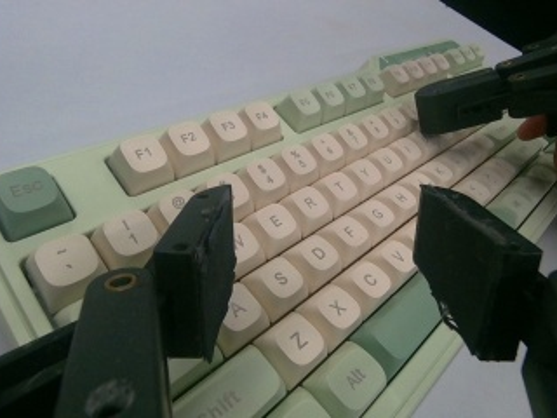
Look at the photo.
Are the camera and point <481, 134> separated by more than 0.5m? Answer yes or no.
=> no
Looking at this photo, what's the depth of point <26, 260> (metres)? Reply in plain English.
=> The camera is 0.108m from point <26, 260>.
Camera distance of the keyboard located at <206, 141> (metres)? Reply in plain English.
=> Depth: 0.144m.
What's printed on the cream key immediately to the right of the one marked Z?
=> The letter X
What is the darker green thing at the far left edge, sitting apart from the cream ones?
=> The Esc key
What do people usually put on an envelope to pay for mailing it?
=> A postage stamp
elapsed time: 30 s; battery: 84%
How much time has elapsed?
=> 30 s
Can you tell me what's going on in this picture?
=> Dark gripper jaws are held over a pale green and cream computer keyboard on a light surface, with another dark gripper-like part reaching in from the right.
